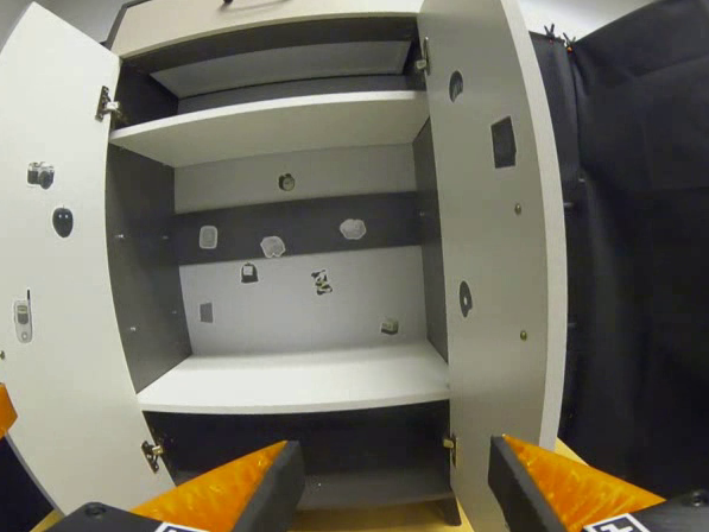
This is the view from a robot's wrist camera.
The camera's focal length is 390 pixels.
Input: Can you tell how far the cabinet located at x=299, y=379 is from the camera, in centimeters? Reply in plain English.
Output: 59.5 cm from the camera.
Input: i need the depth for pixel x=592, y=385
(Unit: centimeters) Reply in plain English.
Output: Estimated at 101.7 cm.
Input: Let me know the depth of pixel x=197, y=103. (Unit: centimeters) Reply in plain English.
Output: That's 72.0 cm.
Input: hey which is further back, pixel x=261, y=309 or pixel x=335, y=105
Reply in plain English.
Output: Pixel x=261, y=309 is further away.
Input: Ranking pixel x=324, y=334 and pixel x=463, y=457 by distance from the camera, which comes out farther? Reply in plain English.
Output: Pixel x=324, y=334 is the farther one.
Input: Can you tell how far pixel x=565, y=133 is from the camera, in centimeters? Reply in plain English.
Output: That's 99.9 cm.
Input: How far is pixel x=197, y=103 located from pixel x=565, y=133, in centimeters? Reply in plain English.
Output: They're about 104.7 cm apart.
